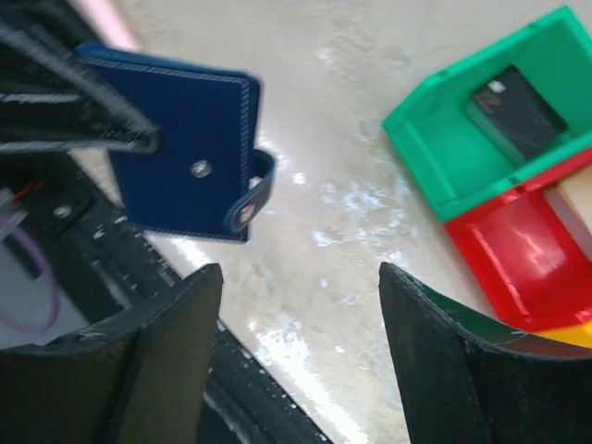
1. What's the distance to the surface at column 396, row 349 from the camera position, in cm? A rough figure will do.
12
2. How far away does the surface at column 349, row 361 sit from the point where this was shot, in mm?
377
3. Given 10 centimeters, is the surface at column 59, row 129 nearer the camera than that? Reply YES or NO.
NO
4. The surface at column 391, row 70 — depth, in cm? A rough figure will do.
41
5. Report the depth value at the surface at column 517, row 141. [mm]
355
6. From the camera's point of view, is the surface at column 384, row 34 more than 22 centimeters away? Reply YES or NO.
YES
